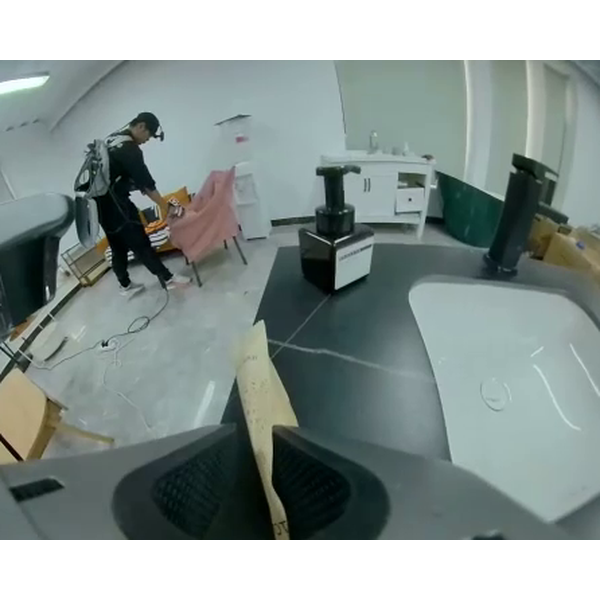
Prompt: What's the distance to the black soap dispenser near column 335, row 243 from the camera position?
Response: around 0.7 ft

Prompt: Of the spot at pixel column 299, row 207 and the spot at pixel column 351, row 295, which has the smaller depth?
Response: the spot at pixel column 351, row 295

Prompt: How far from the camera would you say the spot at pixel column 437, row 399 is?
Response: around 0.5 ft

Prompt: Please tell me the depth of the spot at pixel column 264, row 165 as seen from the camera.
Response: around 7.2 ft

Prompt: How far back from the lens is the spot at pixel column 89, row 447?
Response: around 2.0 ft

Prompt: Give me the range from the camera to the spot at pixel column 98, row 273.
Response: around 7.8 ft

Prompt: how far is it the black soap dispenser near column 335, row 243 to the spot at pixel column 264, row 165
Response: around 8.4 ft

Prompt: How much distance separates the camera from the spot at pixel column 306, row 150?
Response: around 6.9 ft

